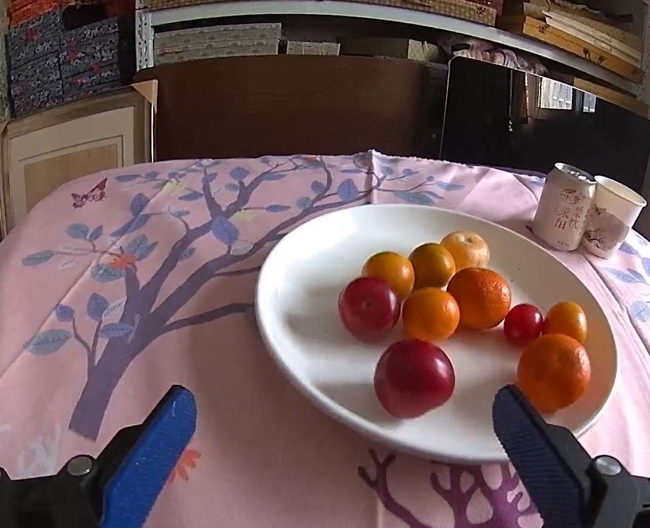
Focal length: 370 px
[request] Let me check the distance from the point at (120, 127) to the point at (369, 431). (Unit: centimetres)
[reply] approximately 110.5 cm
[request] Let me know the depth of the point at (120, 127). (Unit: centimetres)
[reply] approximately 91.3 cm
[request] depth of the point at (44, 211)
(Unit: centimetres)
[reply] approximately 38.3 cm
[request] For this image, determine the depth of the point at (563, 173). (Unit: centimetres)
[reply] approximately 33.0 cm
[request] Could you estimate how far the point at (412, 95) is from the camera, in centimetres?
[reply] approximately 101.2 cm
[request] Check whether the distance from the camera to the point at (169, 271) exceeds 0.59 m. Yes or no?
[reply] no
